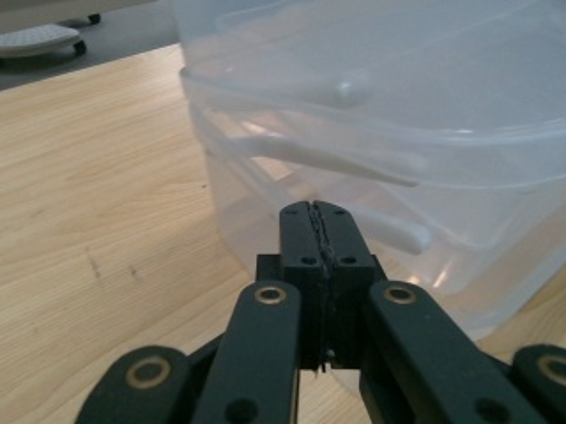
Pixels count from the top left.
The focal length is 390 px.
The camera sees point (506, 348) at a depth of 23 cm.
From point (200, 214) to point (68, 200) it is 11 cm.
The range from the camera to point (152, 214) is 29 cm.
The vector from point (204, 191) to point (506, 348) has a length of 23 cm.
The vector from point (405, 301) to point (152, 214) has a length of 25 cm.
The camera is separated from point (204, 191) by 31 cm.
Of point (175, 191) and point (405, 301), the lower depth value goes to point (405, 301).
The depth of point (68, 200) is 30 cm.
